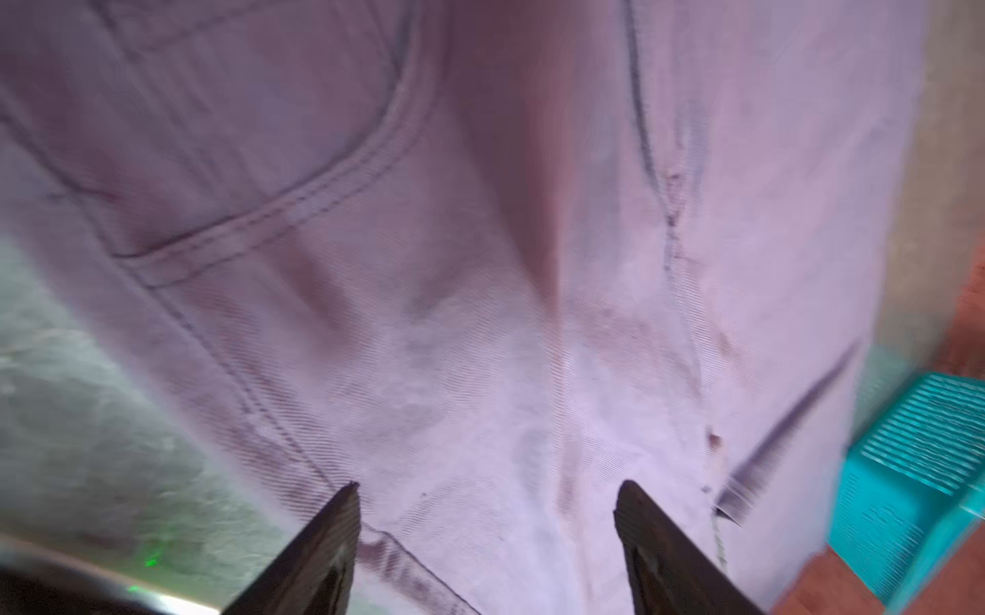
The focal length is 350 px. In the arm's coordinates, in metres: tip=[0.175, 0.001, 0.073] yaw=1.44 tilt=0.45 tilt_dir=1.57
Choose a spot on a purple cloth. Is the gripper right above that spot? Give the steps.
Purple cloth: pixel (473, 254)
Spot straight below the gripper: (419, 373)
Gap right in the picture ≈ 0.026 m
Gap up in the picture ≈ 0.047 m
Picture right, in the arm's axes = (cos(yaw), sin(yaw)) = (cos(1.44), sin(1.44)) = (0.130, 0.991)
Picture up, in the arm's axes = (-sin(yaw), cos(yaw)) = (-0.991, 0.130)
Move = gap right · picture right + gap up · picture up = 0.026 · (0.130, 0.991) + 0.047 · (-0.991, 0.130) = (-0.043, 0.032) m
New position = tip + move = (0.175, 0.001) + (-0.043, 0.032) = (0.132, 0.033) m
Distance to move = √((-0.043)² + 0.032²) = 0.054 m
Lined up (within 0.02 m)? 0.054 ≥ 0.02, so no
